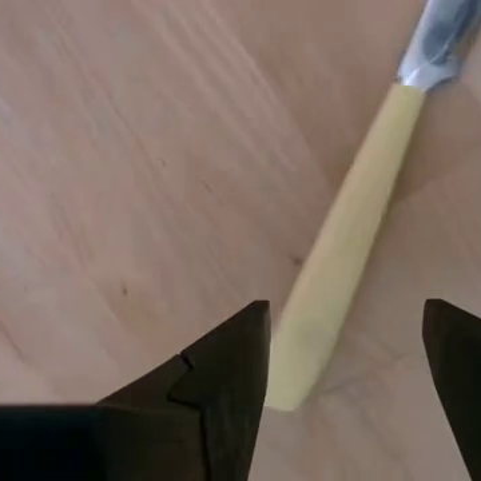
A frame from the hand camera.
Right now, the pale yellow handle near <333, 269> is 3.1 cm from the gripper tips.
